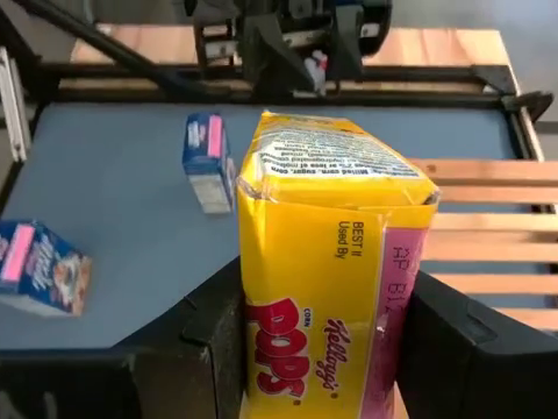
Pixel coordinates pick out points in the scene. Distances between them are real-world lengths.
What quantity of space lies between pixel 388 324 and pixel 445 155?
53.0cm

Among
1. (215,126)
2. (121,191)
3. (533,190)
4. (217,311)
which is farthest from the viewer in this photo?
(121,191)

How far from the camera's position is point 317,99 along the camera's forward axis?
0.584 meters

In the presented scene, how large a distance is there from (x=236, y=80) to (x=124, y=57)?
165 mm

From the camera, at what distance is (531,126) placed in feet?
1.798

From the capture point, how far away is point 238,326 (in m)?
0.078

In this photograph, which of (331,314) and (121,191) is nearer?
(331,314)

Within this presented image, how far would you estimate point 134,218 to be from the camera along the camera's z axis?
0.514 metres

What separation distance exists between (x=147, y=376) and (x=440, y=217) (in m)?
0.317

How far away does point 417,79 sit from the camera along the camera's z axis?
60.0cm

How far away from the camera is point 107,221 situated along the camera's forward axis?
51.3cm

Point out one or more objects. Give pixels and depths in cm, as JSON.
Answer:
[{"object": "yellow box", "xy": [323, 268], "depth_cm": 7.2}]

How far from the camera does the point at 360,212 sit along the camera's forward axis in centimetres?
6.9

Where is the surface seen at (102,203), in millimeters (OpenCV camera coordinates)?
(-244, -9, 526)

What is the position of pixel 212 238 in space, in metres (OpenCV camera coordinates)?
(-0.087, 0.037, 0.498)

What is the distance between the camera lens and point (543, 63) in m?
1.586

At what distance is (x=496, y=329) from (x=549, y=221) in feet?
1.051

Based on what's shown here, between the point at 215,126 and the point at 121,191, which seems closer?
the point at 215,126
